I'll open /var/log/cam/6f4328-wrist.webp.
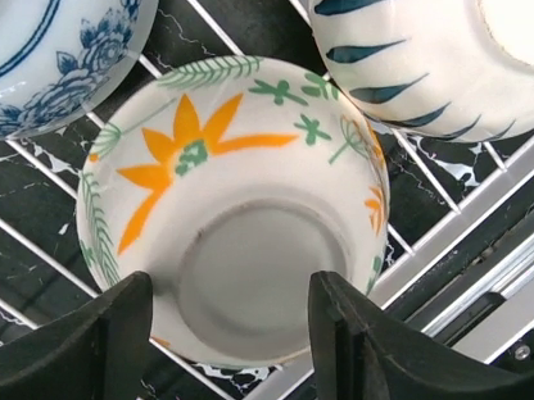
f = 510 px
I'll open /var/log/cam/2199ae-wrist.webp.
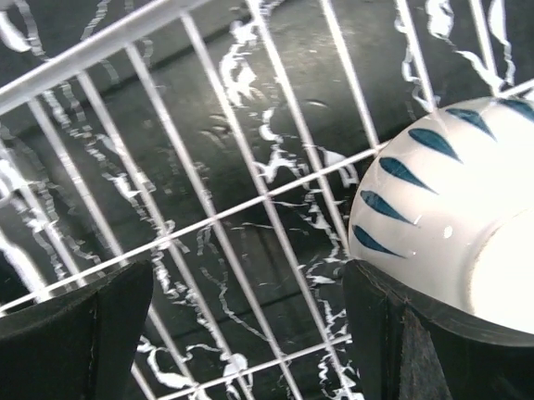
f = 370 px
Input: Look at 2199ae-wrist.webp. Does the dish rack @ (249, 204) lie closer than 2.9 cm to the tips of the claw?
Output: no
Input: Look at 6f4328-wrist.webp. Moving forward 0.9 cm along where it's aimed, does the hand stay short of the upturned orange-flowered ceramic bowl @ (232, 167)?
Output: yes
